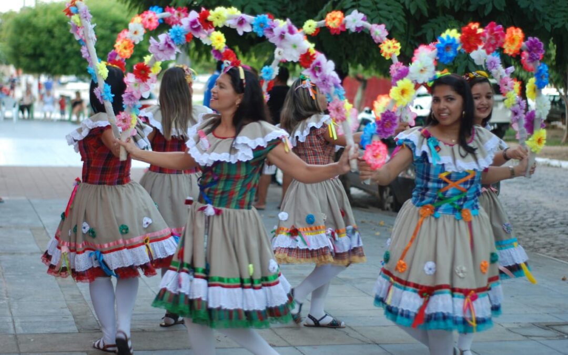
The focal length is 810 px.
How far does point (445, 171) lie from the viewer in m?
4.62

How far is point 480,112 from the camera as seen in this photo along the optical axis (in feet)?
18.6

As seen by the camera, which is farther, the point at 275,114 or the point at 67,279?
the point at 275,114

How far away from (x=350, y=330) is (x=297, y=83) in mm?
1938

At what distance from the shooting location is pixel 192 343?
4.36m

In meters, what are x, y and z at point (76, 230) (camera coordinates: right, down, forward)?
(-1.33, 0.34, 5.23)

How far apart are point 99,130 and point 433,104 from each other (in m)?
2.09

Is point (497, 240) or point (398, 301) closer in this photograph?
point (398, 301)

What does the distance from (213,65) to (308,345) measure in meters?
31.4

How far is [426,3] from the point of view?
9.95 metres

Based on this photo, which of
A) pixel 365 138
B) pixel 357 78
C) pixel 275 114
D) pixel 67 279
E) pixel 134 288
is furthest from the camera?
pixel 357 78

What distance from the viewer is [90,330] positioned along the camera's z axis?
5.76 metres

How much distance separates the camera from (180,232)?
6.28 metres

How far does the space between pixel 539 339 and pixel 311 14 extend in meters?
5.97

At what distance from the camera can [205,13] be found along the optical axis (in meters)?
4.96

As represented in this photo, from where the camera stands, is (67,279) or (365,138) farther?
(67,279)

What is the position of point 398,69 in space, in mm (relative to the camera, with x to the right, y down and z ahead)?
(752, -712, 5344)

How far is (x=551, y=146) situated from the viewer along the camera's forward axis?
25.7 meters

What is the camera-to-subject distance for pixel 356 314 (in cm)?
651

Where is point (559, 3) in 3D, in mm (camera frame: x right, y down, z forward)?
(3338, -2107, 9836)

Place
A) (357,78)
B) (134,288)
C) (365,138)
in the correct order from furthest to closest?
(357,78) > (134,288) > (365,138)

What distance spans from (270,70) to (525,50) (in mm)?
2306

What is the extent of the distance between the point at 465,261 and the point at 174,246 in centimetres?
200
